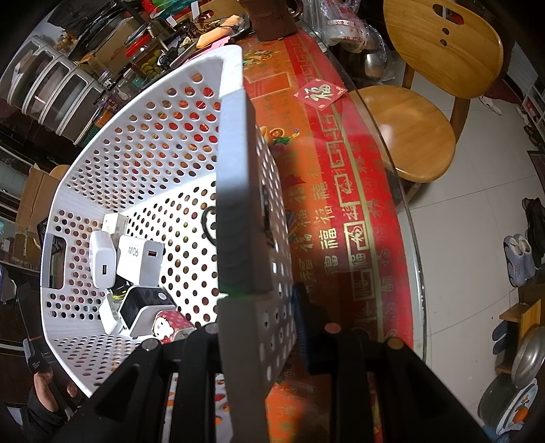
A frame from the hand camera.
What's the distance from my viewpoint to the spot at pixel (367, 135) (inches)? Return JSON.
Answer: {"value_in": 7.4}
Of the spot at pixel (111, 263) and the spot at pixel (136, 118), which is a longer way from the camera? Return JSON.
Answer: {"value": "spot at pixel (111, 263)"}
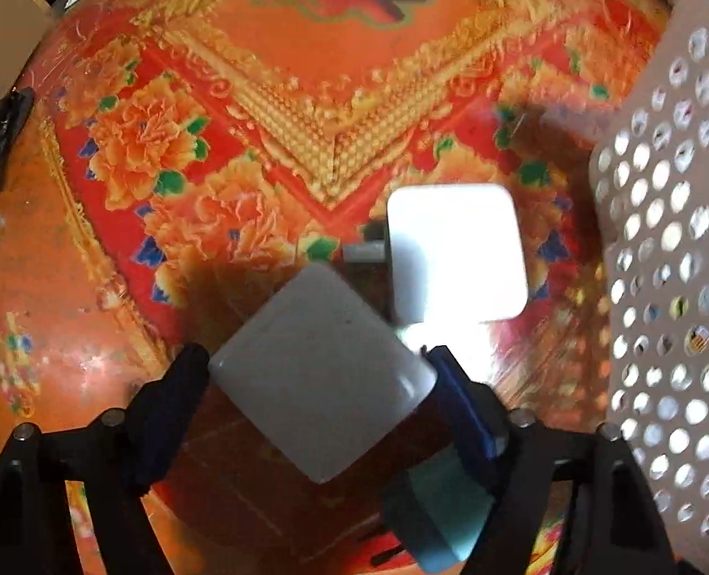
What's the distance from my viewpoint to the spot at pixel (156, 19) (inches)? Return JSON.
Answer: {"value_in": 7.4}
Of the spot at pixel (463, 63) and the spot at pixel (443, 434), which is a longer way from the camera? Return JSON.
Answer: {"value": "spot at pixel (463, 63)"}
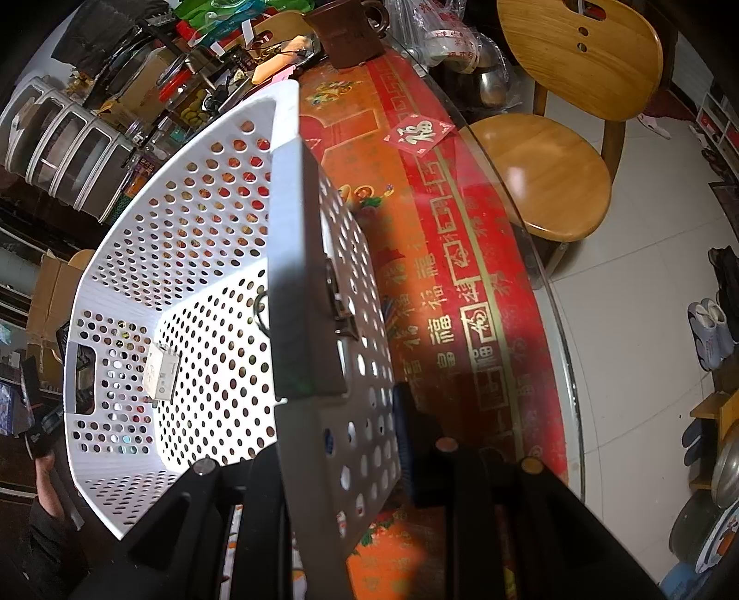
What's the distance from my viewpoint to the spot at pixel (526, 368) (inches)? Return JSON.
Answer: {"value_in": 6.0}
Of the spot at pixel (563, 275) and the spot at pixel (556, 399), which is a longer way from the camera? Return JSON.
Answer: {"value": "spot at pixel (563, 275)"}
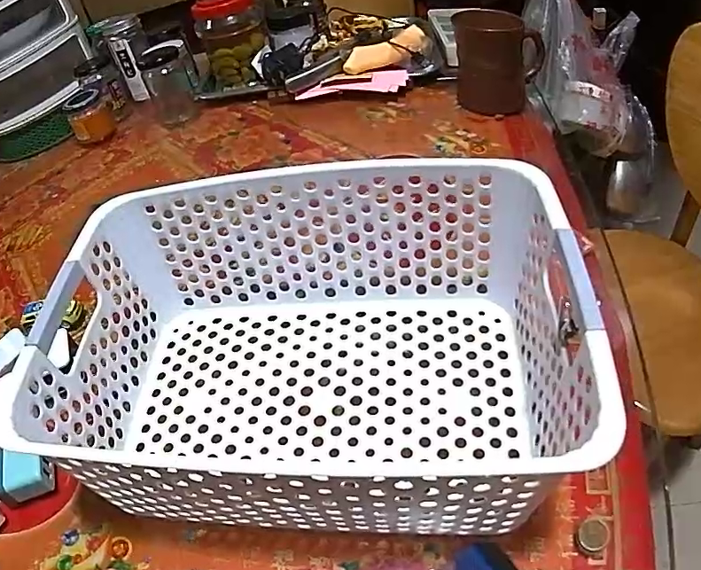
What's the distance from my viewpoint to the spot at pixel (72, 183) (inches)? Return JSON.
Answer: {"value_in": 27.1}
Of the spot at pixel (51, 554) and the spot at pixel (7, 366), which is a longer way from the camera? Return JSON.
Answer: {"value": "spot at pixel (7, 366)"}
